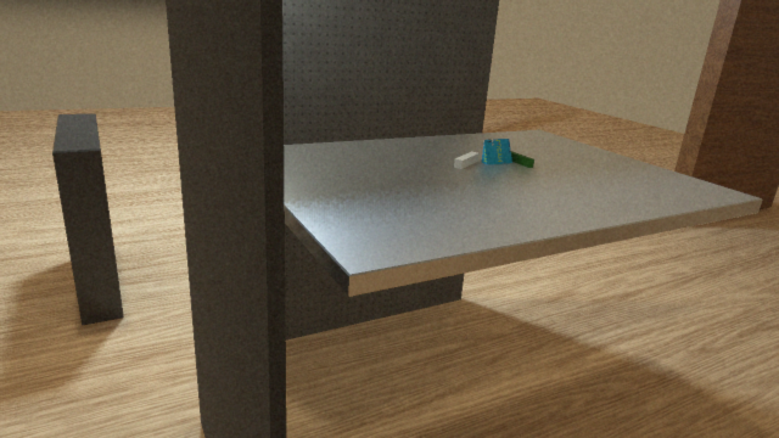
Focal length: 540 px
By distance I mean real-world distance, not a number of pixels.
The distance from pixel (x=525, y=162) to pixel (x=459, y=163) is 6.0 in.
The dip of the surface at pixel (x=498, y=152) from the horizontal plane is 66°.
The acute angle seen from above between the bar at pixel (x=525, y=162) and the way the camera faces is 33°.
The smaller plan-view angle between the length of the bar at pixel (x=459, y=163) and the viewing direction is 31°.
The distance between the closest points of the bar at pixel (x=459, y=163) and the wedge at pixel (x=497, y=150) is 0.3 in.
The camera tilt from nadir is 69°.
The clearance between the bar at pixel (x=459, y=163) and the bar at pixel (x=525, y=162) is 2.9 in.
